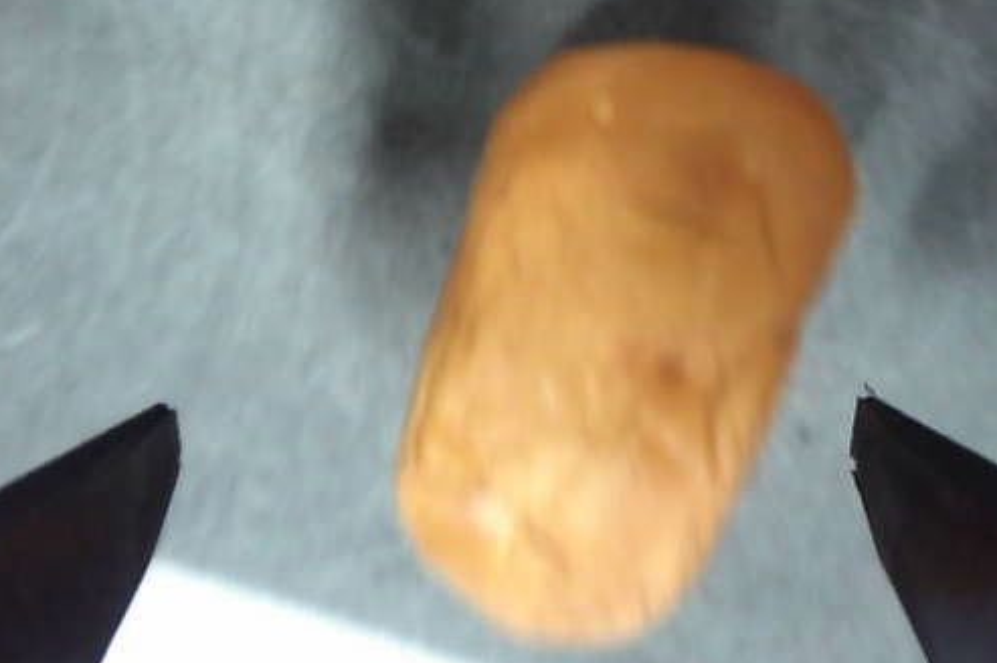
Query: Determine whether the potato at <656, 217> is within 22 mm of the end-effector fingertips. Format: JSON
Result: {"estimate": false}
